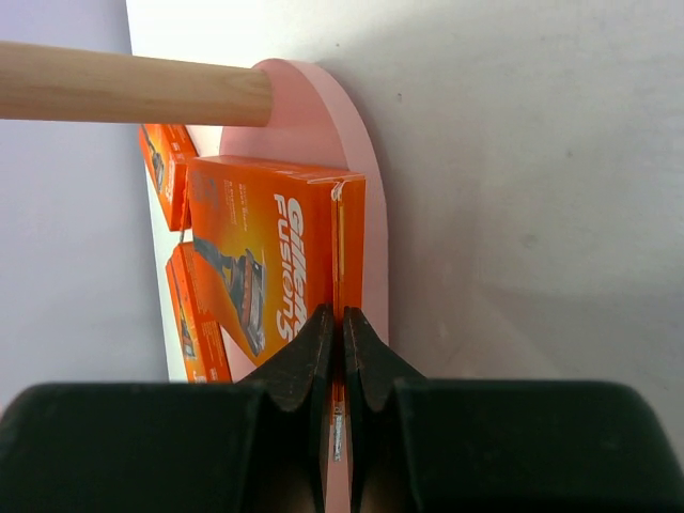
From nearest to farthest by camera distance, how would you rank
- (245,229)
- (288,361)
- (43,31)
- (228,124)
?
(288,361) < (245,229) < (228,124) < (43,31)

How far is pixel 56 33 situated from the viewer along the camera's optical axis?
0.624 meters

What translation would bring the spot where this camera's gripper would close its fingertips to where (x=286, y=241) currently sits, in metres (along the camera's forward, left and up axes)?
(0.013, 0.017, 0.024)

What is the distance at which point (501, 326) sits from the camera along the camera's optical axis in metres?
0.153

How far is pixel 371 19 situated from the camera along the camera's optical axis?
18.8 centimetres

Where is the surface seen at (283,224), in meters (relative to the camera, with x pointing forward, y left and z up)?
(0.162, 0.021, 0.012)

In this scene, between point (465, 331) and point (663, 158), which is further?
point (465, 331)

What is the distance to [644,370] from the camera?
11.6cm

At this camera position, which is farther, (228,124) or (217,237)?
(217,237)

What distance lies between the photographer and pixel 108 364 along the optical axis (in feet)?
2.507

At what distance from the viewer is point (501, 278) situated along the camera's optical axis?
15.1 centimetres

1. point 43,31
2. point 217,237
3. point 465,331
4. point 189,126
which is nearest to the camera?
point 465,331

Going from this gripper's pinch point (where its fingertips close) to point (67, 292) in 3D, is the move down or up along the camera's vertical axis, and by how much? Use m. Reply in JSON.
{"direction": "down", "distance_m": 0.044}

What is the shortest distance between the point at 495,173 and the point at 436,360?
0.084m

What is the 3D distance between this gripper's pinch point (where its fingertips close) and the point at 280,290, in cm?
3.4

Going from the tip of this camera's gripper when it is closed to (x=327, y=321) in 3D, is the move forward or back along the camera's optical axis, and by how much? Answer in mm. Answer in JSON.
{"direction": "back", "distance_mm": 23}

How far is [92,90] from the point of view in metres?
0.175

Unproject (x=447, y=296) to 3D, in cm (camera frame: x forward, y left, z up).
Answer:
(17.3, -4.4, -1.7)

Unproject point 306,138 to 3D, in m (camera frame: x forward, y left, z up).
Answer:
(0.198, 0.016, 0.055)

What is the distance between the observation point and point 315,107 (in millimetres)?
187

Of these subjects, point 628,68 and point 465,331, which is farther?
point 465,331

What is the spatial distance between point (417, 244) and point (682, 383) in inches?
3.97

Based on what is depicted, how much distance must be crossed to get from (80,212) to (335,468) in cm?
66.3

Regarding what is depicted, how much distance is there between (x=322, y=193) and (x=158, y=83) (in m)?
0.108

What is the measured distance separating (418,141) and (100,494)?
167 mm

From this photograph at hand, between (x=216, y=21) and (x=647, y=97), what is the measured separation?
33.0 centimetres

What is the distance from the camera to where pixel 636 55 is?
10.8 cm
